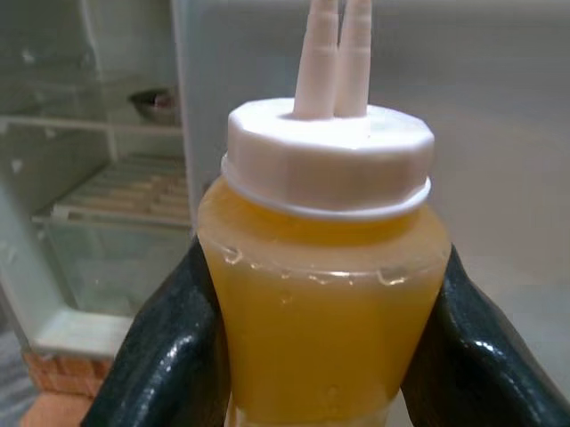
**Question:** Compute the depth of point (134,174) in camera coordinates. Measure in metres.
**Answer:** ~0.742 metres.

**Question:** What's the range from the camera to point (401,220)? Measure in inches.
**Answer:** ~2.5 inches.

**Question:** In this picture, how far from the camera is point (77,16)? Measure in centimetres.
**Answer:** ~66.9 centimetres.

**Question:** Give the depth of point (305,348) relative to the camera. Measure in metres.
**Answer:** ~0.059 metres.

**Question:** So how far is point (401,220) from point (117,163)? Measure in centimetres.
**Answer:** ~83.2 centimetres.

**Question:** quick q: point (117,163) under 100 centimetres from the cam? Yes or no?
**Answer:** Yes.

